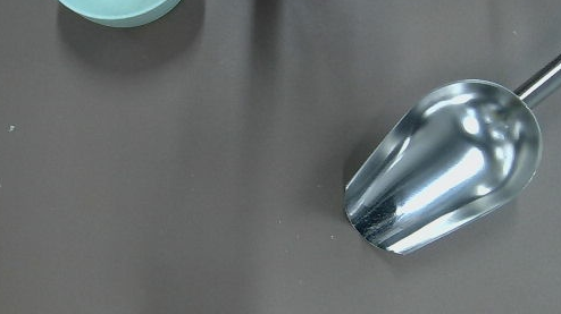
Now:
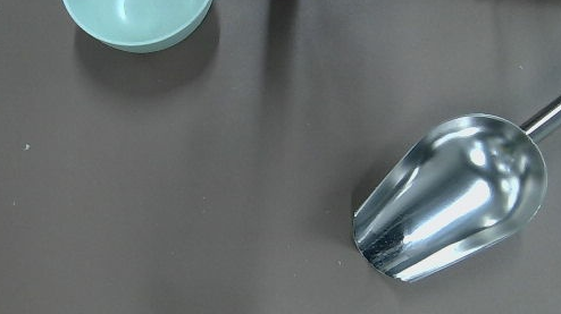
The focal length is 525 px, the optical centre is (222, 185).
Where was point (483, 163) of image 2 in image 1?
[476, 131]
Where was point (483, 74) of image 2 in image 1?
[475, 40]
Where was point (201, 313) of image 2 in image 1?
[192, 291]
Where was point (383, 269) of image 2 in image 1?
[375, 242]
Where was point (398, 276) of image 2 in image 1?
[391, 248]
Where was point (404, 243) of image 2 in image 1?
[397, 215]
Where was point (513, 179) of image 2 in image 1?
[508, 146]
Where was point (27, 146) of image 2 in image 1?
[12, 127]
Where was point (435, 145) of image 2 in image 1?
[426, 114]
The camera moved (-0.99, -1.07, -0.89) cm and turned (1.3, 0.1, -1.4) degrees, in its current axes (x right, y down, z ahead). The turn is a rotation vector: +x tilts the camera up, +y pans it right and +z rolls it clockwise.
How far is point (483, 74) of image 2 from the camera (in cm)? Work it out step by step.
Match in image 1: (475, 40)
Lens distortion: small
Without the rotation = (475, 40) rotated by (-1.3, -0.1, 1.4) degrees = (476, 59)
Parallax in y = 59 - 74 = -15 px
Pixels from centre = 59 - 185 = -126 px
Depth = (focal length * move down - pixels from centre * move ahead) / parallax = (525 * (-1.07) - (-126) * (-0.89)) / (-15) = (-561.75 - 112.14) / (-15) = -673.89 / (-15) = 44.9 cm
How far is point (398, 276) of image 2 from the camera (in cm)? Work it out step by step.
Match in image 1: (391, 248)
Lens distortion: small
Without the rotation = (391, 248) rotated by (-1.3, -0.1, 1.4) degrees = (389, 264)
Parallax in y = 264 - 276 = -12 px
Pixels from centre = 264 - 185 = 79 px
Depth = (focal length * move down - pixels from centre * move ahead) / parallax = (525 * (-1.07) - 79 * (-0.89)) / (-12) = (-561.75 - (-70.31)) / (-12) = -491.44 / (-12) = 41.0 cm
